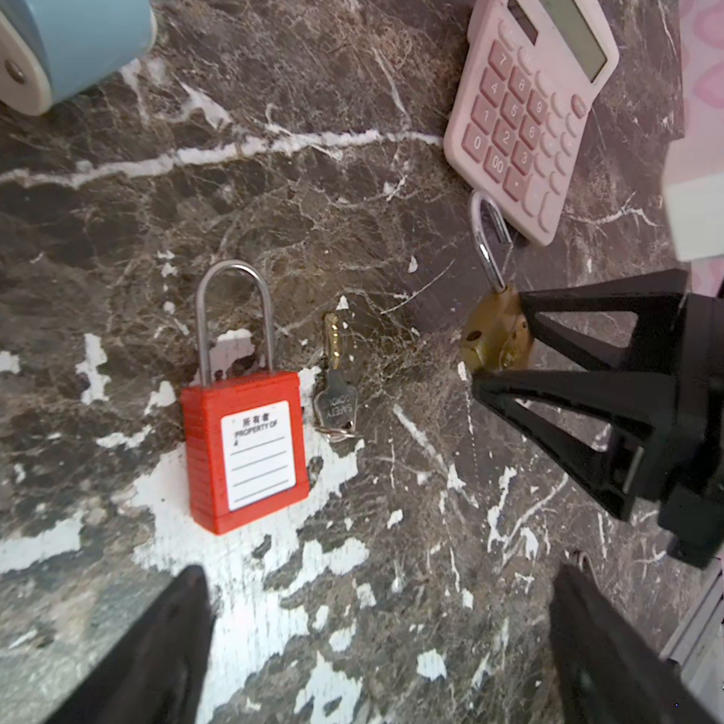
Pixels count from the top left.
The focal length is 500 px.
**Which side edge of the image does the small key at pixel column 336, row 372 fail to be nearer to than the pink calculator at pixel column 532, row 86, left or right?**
Right.

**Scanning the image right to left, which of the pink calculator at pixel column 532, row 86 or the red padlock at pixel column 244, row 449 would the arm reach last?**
The red padlock.

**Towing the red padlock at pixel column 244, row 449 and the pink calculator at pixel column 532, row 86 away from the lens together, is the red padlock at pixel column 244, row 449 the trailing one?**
Yes.

